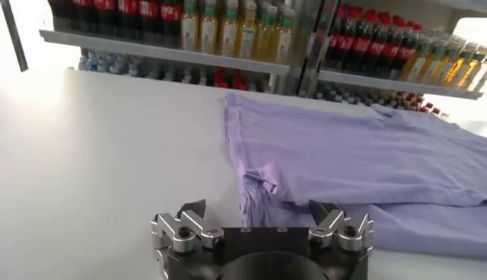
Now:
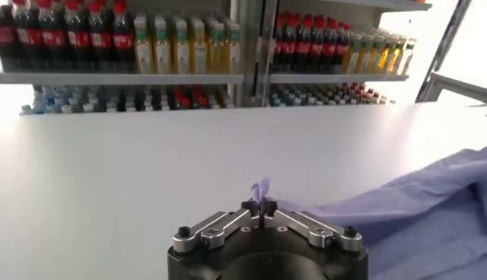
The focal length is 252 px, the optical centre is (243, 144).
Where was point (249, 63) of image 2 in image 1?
[298, 54]
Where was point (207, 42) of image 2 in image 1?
[257, 25]
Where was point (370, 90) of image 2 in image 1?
[428, 105]
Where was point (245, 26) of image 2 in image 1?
[300, 13]
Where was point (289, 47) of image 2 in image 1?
[346, 42]
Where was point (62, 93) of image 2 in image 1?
[106, 61]
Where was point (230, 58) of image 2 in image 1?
[279, 46]
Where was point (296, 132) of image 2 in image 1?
[350, 131]
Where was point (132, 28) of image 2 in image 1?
[182, 0]
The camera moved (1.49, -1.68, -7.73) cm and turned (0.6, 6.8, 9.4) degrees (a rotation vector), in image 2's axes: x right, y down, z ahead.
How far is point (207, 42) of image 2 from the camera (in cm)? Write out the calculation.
Match in image 1: (257, 25)
Lens distortion: small
Corrected for the turn = (257, 25) rotated by (-0.6, -6.8, -9.4) degrees = (208, 29)
Parallax in y = 29 − 42 = -13 px
Pixels from centre = 29 − 144 = -115 px
Depth = (focal length × move down − pixels from centre × move ahead) ÷ parallax = (252 × (-1.68) − (-115) × (-7.73)) ÷ (-13) = (-423.36 − 888.95) ÷ (-13) = -1312.31 ÷ (-13) = 100.9 cm
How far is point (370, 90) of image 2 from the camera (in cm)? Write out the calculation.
Match in image 1: (428, 105)
Lens distortion: small
Corrected for the turn = (428, 105) rotated by (-0.6, -6.8, -9.4) degrees = (378, 85)
Parallax in x = 378 − 370 = 8 px, too small to triangulate
Depth by eye ≈ 145.2 cm
